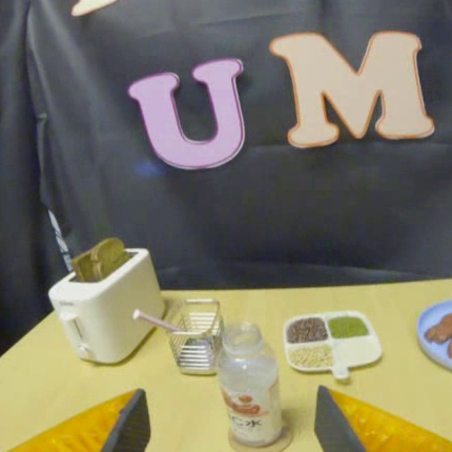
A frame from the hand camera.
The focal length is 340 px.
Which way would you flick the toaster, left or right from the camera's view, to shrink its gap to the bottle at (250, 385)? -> right
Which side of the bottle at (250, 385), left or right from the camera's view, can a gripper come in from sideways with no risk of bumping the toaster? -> right
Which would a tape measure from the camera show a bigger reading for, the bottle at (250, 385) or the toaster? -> the toaster
